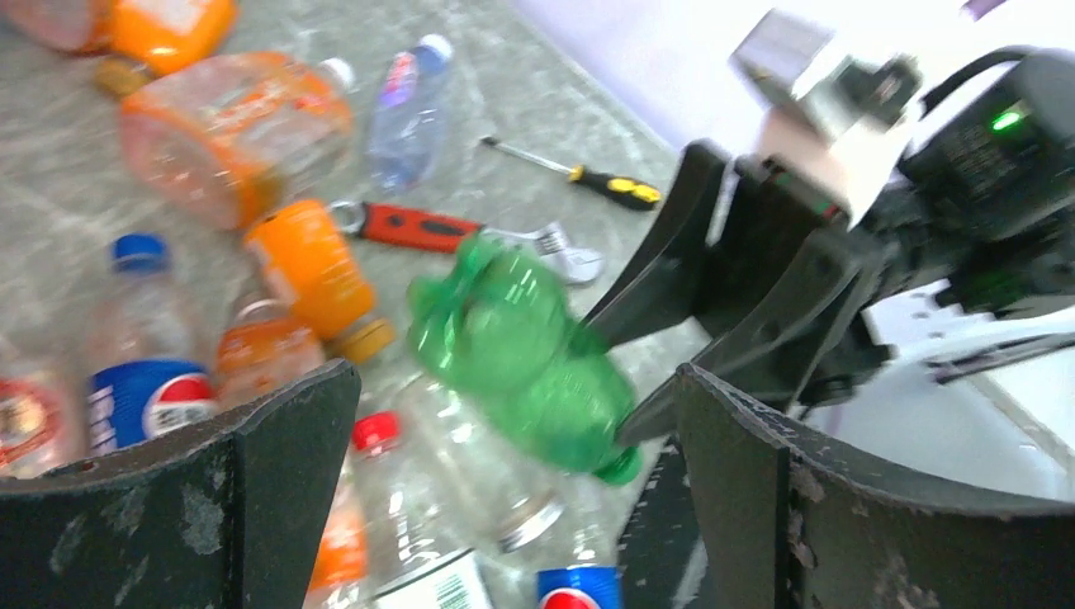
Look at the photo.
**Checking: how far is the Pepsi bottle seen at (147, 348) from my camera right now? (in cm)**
31.3 cm

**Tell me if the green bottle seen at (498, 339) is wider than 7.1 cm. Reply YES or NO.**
NO

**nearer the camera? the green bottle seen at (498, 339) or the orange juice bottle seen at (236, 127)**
the green bottle

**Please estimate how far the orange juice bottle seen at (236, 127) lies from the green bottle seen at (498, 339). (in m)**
0.322 m

